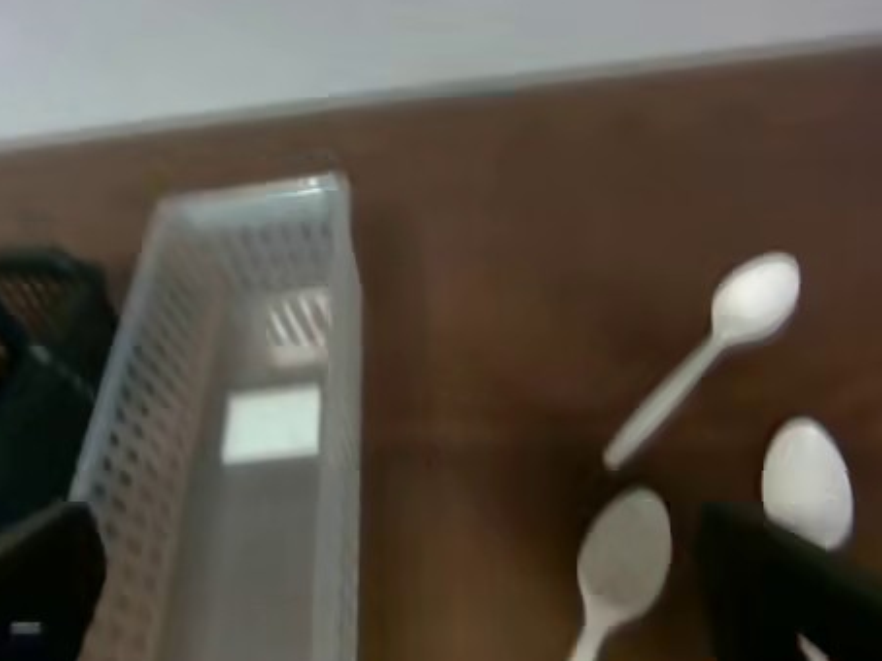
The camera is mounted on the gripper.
Viewing the camera frame correctly, on which side of the gripper is the white handle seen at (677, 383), right or left?
Answer: right
Which direction, right or left, do you sweep the white handle to get it closer to the gripper, as the camera sees it?
Answer: left
